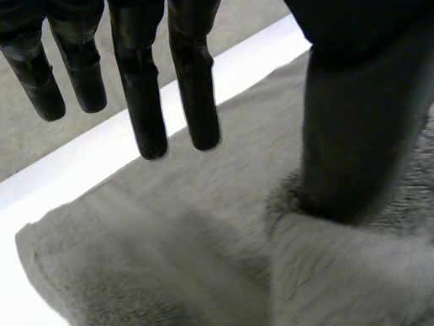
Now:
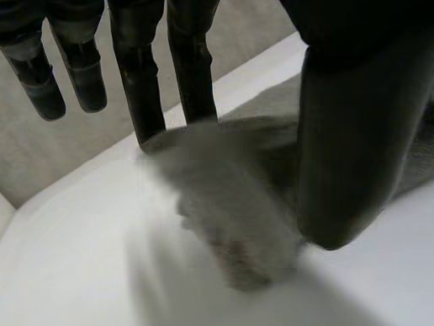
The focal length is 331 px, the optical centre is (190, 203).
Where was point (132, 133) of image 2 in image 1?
out of view
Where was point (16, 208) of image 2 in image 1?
out of view
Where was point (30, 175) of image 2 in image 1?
out of view
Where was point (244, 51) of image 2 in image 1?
[121, 98]
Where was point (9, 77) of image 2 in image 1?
out of view
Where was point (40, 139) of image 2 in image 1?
out of view
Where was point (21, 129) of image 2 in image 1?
out of view
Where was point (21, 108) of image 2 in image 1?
out of view
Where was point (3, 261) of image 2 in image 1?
out of view
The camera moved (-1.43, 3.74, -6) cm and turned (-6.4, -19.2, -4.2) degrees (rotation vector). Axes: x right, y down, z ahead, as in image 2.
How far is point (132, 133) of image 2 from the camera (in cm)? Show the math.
In image 1: out of view, so can't triangulate
Depth by eye ≈ 67.2 cm
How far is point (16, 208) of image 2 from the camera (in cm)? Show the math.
In image 1: out of view, so can't triangulate
Depth by eye ≈ 67.5 cm
